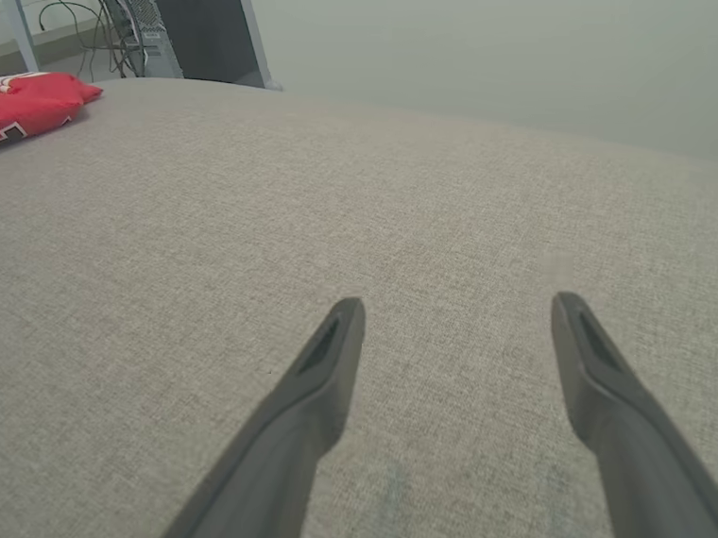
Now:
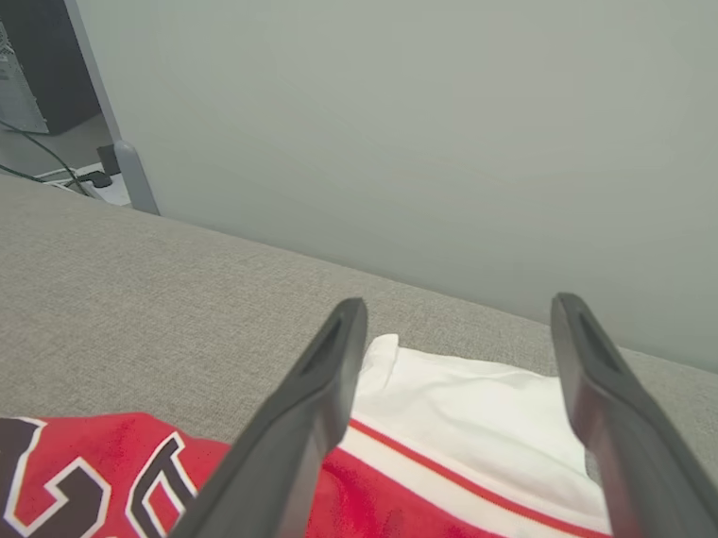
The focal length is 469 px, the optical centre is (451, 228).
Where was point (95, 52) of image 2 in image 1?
[248, 3]
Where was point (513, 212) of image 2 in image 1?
[624, 99]
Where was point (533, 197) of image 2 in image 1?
[644, 81]
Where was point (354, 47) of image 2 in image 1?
out of view
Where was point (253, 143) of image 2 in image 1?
[382, 68]
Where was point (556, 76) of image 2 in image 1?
out of view
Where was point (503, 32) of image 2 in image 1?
out of view
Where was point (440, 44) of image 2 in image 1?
out of view
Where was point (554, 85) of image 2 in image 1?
out of view
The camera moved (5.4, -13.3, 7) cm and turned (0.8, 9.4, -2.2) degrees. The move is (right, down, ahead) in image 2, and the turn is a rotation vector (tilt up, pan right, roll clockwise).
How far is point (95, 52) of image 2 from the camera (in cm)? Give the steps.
In image 1: (248, 3)
Lens distortion: too large to triangulate
Depth ≈ 64.7 cm
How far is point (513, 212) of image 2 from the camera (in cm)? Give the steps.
In image 1: (624, 99)
Lens distortion: small
Corrected for the turn = (624, 99) rotated by (-0.8, -9.4, 2.2) degrees = (545, 117)
Disparity in y = 117 - 212 = -95 px
Pixels from centre = 117 - 228 = -111 px
Depth = (focal length · move down - pixels from centre · move ahead) / disparity = (469 · (-13.3) - (-111) · 7) / (-95) = (-6237.7 - (-777)) / (-95) = -5460.7 / (-95) = 57.5 cm
